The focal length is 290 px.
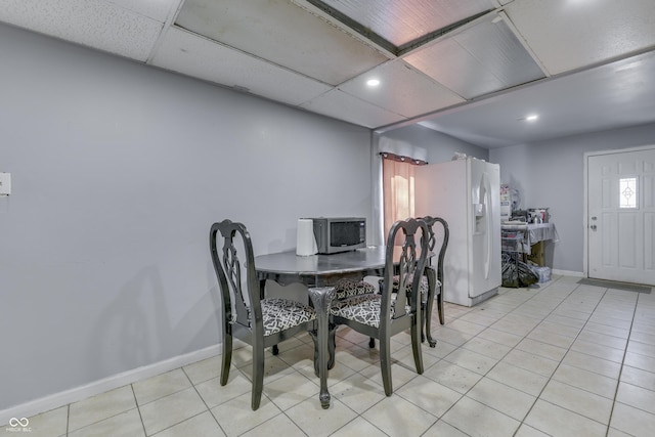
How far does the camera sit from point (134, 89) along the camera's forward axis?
2049mm

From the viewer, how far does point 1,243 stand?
5.40ft

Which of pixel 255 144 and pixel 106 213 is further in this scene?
pixel 255 144

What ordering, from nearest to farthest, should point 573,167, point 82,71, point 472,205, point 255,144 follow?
point 82,71 → point 255,144 → point 472,205 → point 573,167

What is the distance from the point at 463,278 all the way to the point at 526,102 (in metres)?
2.13

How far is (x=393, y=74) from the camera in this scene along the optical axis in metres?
2.26

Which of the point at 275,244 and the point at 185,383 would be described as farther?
the point at 275,244

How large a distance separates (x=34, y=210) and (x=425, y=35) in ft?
8.58

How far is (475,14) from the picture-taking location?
1630 millimetres

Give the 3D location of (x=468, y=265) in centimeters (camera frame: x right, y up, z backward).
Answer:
(165, -55, -341)

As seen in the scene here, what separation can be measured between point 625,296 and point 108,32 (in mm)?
5913

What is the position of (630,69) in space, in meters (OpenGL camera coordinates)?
(2.62, 1.29, -2.51)

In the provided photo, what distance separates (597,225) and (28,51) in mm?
6814

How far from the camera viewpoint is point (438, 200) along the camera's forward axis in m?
3.69

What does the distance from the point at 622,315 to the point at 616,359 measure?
1.29 meters

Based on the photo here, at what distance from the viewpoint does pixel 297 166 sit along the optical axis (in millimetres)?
2939

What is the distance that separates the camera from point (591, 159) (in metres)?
4.63

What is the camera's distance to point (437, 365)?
216 cm

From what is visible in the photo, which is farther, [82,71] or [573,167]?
[573,167]

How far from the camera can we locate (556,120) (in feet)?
12.9

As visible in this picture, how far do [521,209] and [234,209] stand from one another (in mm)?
5148

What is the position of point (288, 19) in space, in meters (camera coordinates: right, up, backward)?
(-0.22, 1.11, -1.63)

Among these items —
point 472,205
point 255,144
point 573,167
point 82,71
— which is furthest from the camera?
point 573,167
